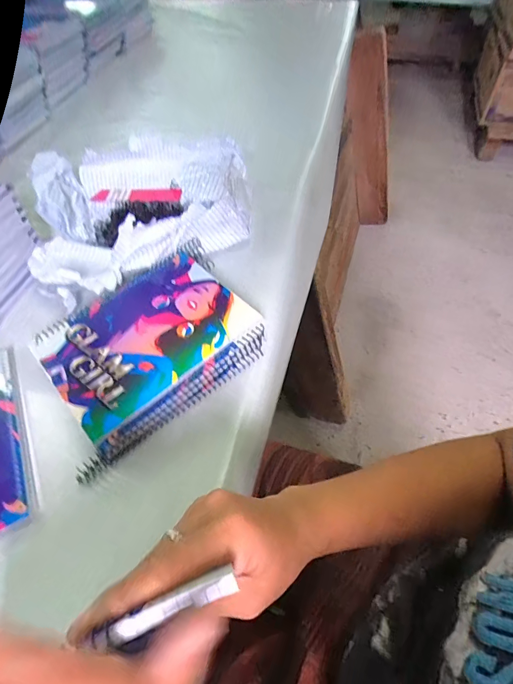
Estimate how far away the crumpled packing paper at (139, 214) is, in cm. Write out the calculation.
Endpoints: (38, 212), (250, 212)
Real size ≈ 28.7 cm
Size in pixels = 250 - 38 = 212 px
Focal length ≈ 380 px
Depth = focal length × real size / size in pixels = 380 × 28.7 / 212 = 51.4 cm
